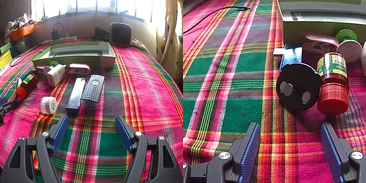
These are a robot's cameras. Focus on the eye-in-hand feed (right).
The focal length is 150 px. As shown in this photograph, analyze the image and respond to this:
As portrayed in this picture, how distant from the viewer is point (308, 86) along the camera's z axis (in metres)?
0.125

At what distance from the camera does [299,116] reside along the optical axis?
0.439 feet

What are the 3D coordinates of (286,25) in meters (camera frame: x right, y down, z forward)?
(0.014, -0.085, 0.184)

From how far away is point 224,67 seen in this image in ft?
0.608

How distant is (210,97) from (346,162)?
0.463ft

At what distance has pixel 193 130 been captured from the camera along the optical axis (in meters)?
0.131

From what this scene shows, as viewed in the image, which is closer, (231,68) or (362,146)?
(362,146)

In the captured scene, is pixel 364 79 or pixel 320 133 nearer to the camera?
pixel 320 133

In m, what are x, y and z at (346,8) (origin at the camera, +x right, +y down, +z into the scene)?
(0.164, -0.194, 0.287)

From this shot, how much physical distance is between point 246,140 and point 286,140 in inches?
1.50

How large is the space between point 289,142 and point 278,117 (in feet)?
0.084

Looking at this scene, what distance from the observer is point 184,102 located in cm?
15.4

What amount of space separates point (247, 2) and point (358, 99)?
372mm

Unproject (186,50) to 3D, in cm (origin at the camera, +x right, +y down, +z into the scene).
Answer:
(-15.3, -6.8, 22.5)

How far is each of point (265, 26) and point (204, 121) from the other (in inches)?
7.41

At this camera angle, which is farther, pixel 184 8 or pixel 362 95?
pixel 184 8

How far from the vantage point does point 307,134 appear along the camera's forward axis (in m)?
0.123

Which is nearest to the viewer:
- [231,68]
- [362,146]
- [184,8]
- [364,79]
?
[362,146]

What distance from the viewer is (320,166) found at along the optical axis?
0.337 feet

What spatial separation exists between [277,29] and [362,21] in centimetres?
18.5

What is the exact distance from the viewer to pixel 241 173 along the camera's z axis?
7.0 centimetres

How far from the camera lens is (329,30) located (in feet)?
0.618

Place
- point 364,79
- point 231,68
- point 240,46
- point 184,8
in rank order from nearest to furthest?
1. point 364,79
2. point 231,68
3. point 240,46
4. point 184,8
